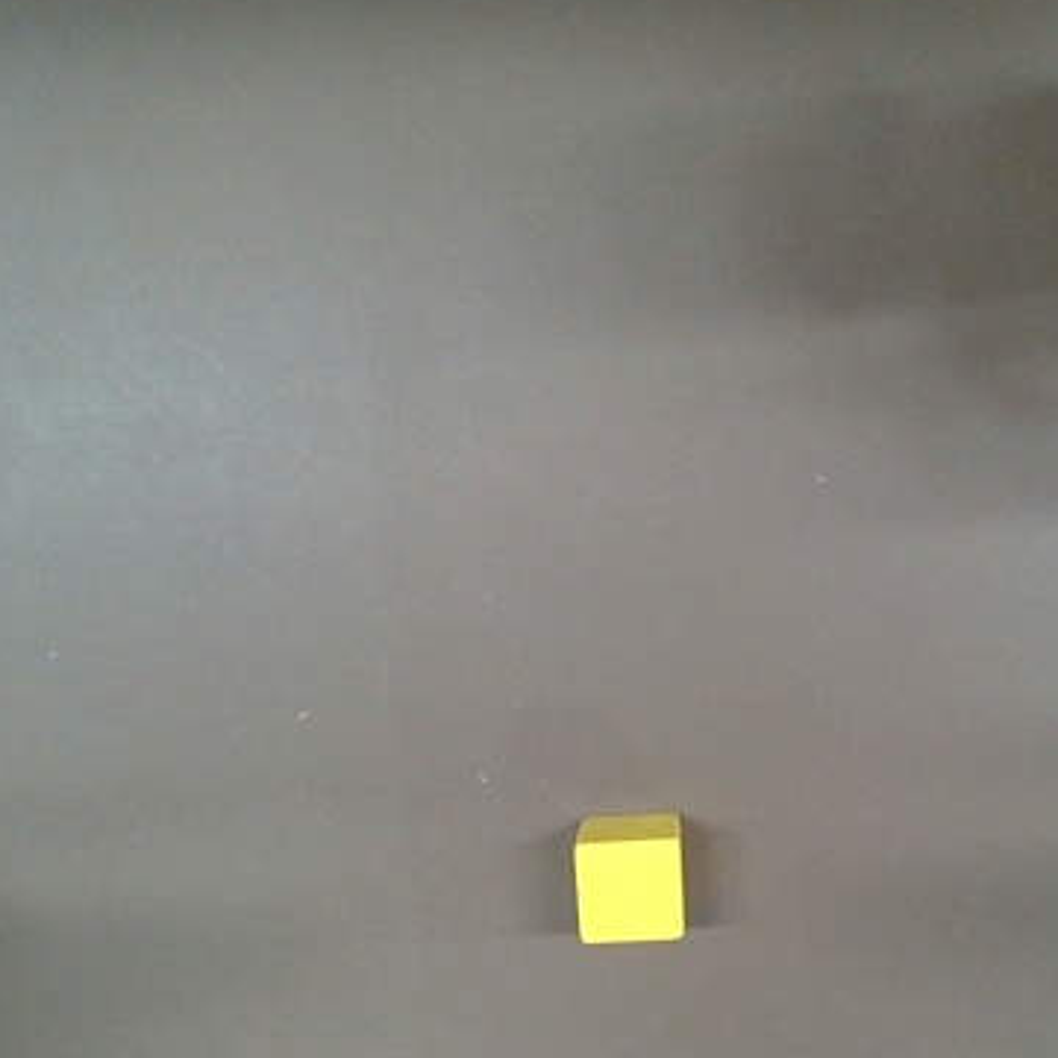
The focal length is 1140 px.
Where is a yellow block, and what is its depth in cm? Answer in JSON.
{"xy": [630, 874], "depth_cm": 52.6}
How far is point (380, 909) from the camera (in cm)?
58.8
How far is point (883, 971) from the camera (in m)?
0.58
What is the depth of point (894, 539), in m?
0.55
